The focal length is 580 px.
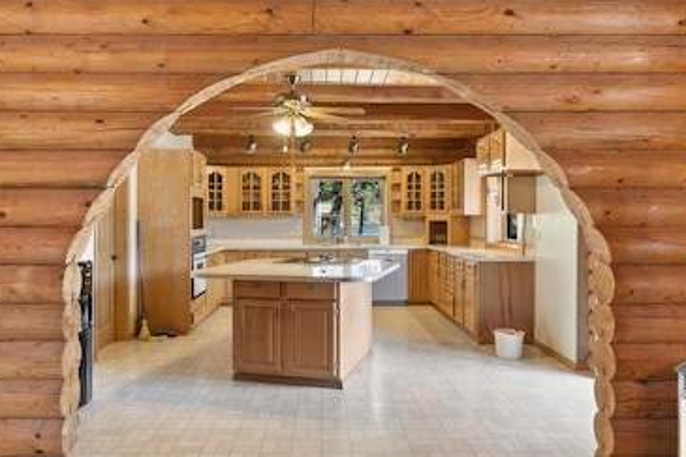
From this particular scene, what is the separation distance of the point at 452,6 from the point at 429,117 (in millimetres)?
4200

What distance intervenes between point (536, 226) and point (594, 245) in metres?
3.87

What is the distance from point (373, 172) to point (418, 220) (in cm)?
120

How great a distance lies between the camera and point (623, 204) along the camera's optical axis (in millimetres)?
2836

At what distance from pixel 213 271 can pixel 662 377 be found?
3.45 metres

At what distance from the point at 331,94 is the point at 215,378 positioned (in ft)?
10.0

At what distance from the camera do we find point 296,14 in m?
2.85

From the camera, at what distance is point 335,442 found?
12.5 ft

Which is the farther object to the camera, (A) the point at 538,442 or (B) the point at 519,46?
(A) the point at 538,442

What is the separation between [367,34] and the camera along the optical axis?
2.86m

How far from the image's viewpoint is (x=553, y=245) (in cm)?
615

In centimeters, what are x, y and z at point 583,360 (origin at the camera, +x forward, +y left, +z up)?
(559, -230, -126)

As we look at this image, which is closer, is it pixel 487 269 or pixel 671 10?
pixel 671 10

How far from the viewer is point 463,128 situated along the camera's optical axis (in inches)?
320

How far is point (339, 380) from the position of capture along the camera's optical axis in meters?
5.00

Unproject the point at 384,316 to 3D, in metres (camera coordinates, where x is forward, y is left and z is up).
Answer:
(8.66, -0.62, -1.30)

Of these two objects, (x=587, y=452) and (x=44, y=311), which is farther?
(x=587, y=452)

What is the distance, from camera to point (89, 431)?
4.02m

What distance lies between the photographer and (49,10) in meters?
2.83

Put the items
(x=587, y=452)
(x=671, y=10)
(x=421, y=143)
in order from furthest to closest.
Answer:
(x=421, y=143) → (x=587, y=452) → (x=671, y=10)

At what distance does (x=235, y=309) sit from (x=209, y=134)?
4.35 metres

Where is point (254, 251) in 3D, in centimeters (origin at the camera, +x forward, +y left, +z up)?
(952, 143, -36)

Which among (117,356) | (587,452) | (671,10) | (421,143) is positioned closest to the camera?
(671,10)
